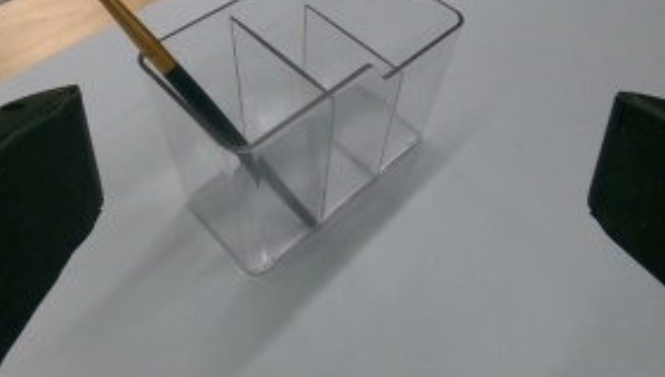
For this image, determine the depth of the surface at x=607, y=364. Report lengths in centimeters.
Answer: 23.3 cm
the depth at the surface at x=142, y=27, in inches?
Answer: 6.6 in
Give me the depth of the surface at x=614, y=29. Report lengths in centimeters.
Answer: 35.6 cm
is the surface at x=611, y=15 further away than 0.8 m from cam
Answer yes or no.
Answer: No
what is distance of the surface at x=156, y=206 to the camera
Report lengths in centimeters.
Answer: 25.9 cm
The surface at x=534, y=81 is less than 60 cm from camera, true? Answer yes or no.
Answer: Yes
